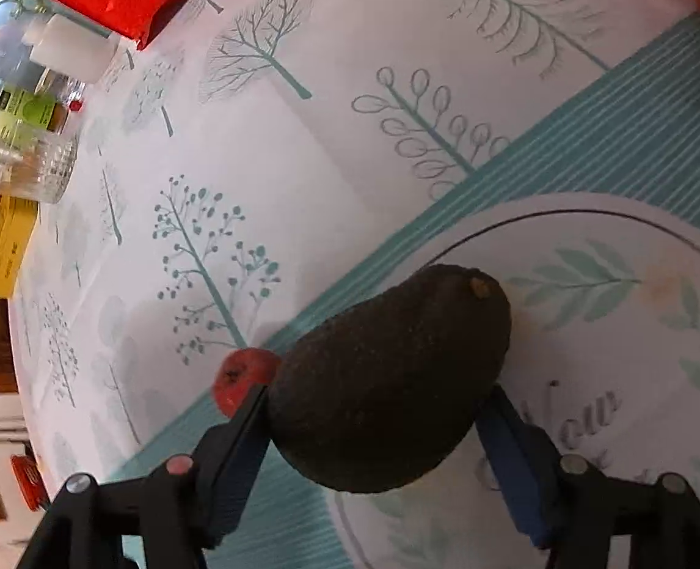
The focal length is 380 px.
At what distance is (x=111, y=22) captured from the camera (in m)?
0.232

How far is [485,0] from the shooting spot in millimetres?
136

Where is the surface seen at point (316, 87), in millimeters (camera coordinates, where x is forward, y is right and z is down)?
(171, -18, -100)

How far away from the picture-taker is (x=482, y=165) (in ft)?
0.435

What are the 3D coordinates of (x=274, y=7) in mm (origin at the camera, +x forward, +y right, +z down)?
(197, -54, -186)

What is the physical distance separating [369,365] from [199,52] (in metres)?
0.267

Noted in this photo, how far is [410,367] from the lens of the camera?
8.7 centimetres

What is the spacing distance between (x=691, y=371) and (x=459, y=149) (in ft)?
0.414

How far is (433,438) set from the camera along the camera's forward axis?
9.0 cm

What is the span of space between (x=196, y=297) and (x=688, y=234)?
231mm

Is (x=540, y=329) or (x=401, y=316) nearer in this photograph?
(x=401, y=316)

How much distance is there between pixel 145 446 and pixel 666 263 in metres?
0.299

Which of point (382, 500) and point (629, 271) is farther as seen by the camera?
point (382, 500)

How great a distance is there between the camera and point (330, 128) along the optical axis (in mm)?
165

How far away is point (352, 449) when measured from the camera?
0.089 m

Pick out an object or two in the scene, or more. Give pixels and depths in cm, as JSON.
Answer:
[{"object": "dark avocado", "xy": [393, 385], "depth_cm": 8.7}, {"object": "small red fruit", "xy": [243, 373], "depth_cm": 13.9}]

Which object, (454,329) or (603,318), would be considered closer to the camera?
(454,329)

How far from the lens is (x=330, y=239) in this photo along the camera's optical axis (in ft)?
0.519
